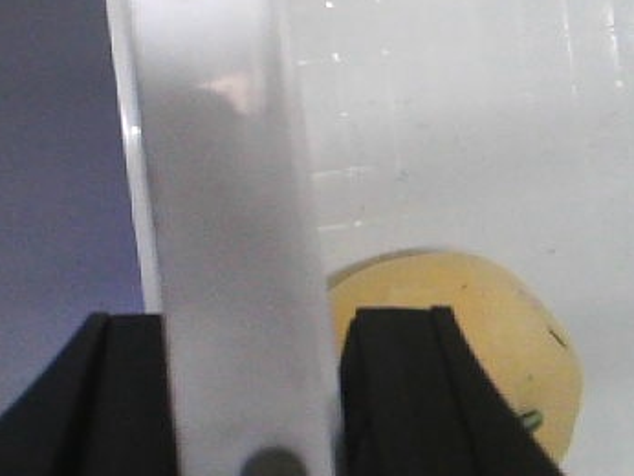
Measured from the camera, the spot at (471, 79) is 32.6 cm away.
The depth of the spot at (484, 119) exceeds that of the spot at (341, 438) by 24.3 cm.
From where the picture was taken, the spot at (361, 467) is about 8.5 cm away.
